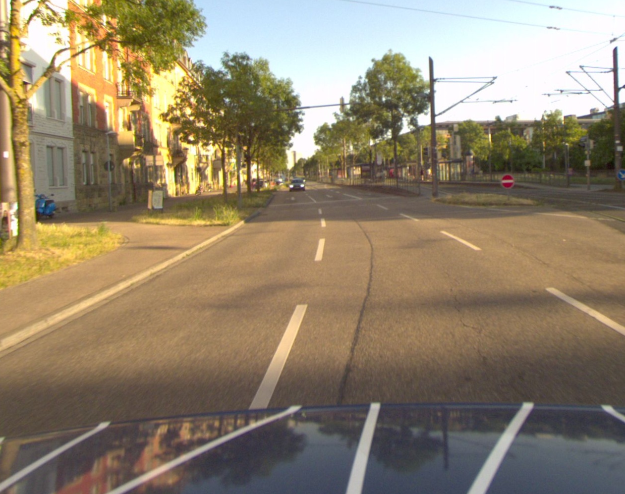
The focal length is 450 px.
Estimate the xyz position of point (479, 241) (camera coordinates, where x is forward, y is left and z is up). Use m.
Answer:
(9.74, -3.76, 0.11)

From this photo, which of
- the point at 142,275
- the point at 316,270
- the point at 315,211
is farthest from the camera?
the point at 315,211

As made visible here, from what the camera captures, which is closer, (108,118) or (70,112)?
(70,112)

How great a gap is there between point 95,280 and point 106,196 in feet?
80.2

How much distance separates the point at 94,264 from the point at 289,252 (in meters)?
3.97

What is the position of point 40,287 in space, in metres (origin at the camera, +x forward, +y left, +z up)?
(8.33, 4.36, -0.58)

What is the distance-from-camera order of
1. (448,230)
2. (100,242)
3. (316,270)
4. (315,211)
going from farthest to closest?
(315,211) > (100,242) > (448,230) > (316,270)

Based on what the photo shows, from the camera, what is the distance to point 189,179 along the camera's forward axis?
184ft

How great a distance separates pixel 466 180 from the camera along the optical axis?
1703 inches

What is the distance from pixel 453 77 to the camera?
2462 cm

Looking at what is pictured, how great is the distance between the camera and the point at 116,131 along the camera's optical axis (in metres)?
32.9

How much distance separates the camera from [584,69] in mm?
22894

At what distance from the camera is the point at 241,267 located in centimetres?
940

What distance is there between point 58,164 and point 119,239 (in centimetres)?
1482

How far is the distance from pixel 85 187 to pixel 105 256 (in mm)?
19403

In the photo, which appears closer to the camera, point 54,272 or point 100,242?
point 54,272

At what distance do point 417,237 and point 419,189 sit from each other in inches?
719

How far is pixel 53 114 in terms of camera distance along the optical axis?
24336mm

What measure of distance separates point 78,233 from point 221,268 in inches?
336

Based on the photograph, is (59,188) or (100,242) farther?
(59,188)

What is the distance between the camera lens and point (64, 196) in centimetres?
2577

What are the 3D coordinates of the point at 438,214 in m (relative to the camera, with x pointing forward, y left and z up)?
(15.86, -4.65, 1.16)

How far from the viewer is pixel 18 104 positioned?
950 cm
